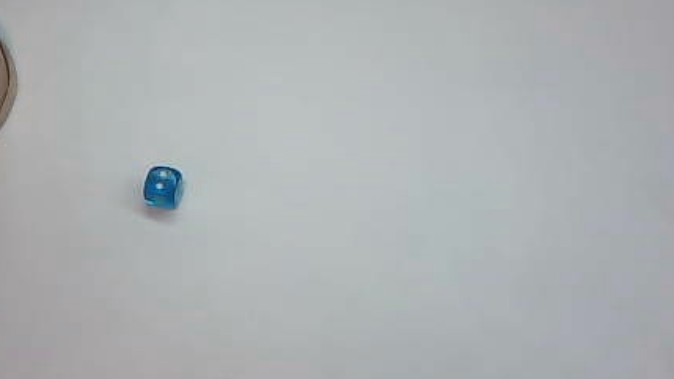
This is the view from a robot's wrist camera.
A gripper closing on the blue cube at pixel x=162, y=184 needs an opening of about 0.014 meters.
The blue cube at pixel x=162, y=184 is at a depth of 0.251 meters.
